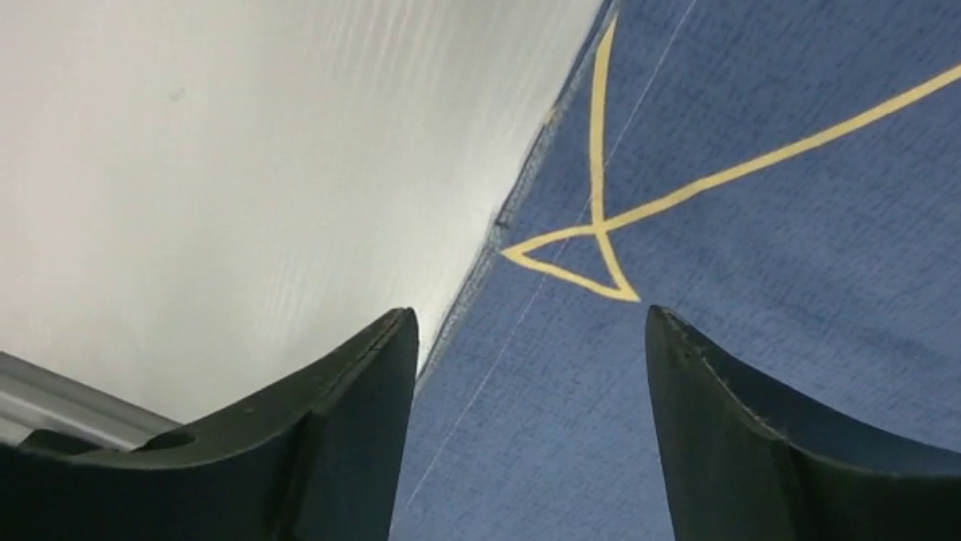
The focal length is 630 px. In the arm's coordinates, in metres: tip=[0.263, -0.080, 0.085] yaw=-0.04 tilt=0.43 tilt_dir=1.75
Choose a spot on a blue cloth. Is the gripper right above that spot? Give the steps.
Blue cloth: pixel (860, 267)
Where the gripper would land: (551, 211)
Gap right in the image: about 0.101 m
Gap up in the image: about -0.015 m
Image right, in the arm's axes = (cos(yaw), sin(yaw)) = (cos(-0.04), sin(-0.04)) = (0.999, -0.040)
Image up, in the arm's axes = (-sin(yaw), cos(yaw)) = (0.040, 0.999)
Move = gap right * image right + gap up * image up = 0.101 * (0.999, -0.040) + (-0.015) * (0.040, 0.999) = (0.100, -0.019) m
New position = tip + move = (0.263, -0.080) + (0.100, -0.019) = (0.363, -0.099) m
Distance to move = sqrt(0.100^2 + (-0.019)^2) = 0.102 m
Lined up (within 0.02 m)? 0.102 >= 0.02, so no
